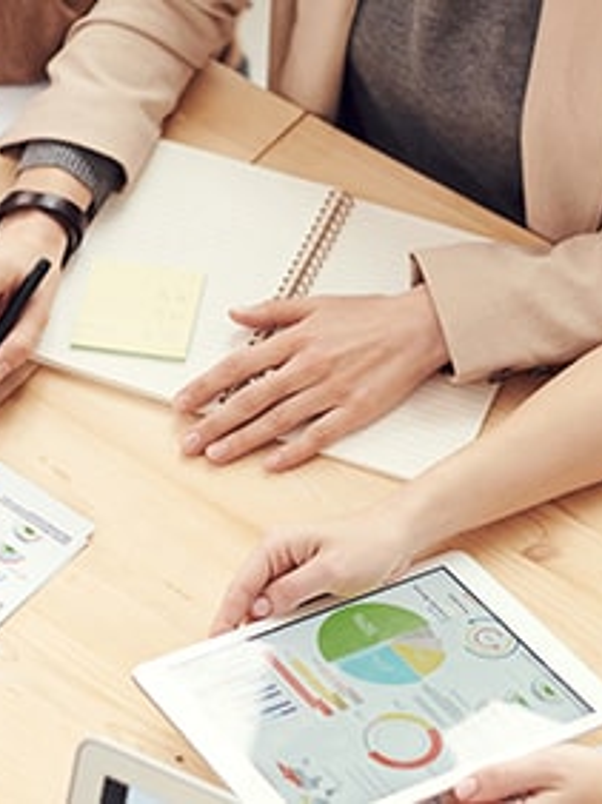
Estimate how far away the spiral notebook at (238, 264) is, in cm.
141.3
